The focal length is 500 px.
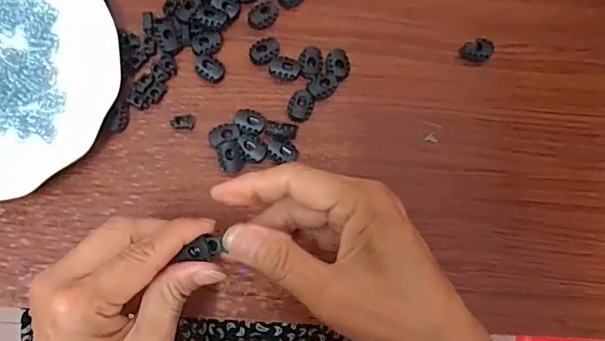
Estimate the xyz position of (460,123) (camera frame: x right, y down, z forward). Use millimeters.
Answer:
(114, -34, 385)

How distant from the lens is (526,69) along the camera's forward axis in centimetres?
40.3

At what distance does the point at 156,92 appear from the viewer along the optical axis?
34.8 cm

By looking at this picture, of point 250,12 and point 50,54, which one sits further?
point 250,12

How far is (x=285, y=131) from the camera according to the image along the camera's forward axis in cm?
34.9

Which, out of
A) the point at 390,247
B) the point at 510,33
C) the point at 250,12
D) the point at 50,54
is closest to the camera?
the point at 390,247

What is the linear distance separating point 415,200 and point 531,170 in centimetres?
8.8

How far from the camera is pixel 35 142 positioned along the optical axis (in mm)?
316

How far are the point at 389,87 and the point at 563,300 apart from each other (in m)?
0.191

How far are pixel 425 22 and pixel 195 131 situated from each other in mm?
196

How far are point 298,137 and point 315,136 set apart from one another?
0.041ft

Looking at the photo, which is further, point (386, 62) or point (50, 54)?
point (386, 62)

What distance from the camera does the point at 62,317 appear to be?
0.206 m

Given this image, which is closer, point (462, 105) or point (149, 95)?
point (149, 95)

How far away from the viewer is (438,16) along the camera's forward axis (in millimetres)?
404

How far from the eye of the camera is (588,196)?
38.5 centimetres

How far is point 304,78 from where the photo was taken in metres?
0.369

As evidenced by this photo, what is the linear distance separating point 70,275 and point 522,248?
30.4 cm

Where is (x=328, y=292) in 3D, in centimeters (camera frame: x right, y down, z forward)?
(1.1, 5.7, 23.4)

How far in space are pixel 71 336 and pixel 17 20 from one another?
0.245m

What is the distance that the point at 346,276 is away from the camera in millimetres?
235

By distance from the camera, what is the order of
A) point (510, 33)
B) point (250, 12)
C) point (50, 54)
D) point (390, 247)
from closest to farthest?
point (390, 247)
point (50, 54)
point (250, 12)
point (510, 33)

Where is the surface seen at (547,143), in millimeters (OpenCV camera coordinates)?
(176, -19, 390)
